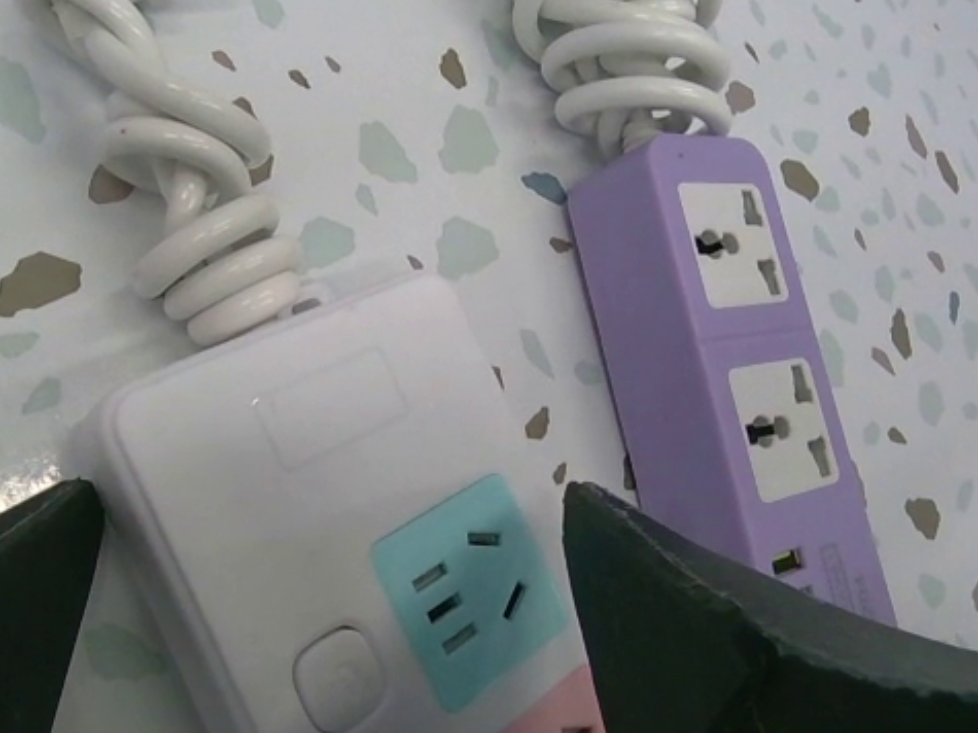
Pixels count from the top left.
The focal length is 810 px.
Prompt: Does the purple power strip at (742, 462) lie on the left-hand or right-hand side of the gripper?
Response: right

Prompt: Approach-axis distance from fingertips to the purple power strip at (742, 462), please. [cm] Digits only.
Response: 3.0

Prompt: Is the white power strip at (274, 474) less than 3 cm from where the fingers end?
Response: Yes

